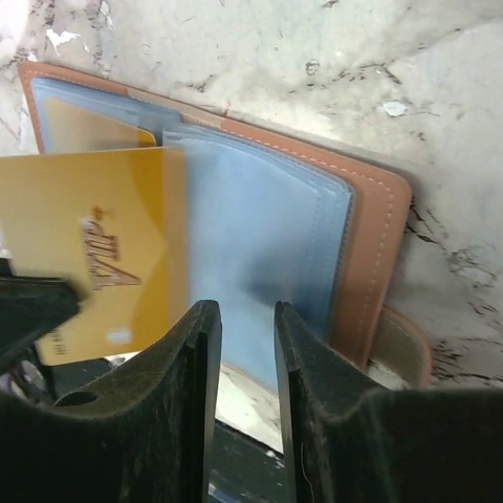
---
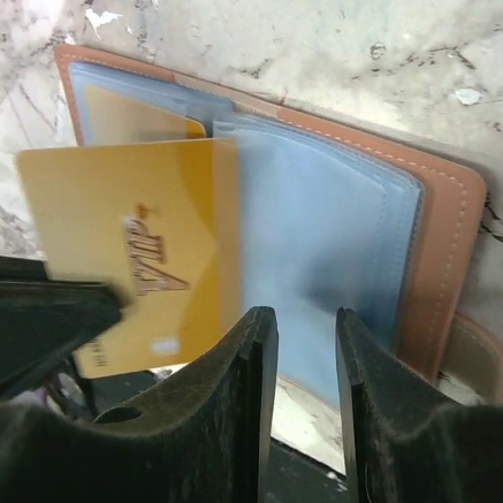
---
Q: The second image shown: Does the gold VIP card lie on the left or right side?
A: left
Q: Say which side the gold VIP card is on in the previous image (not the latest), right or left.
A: left
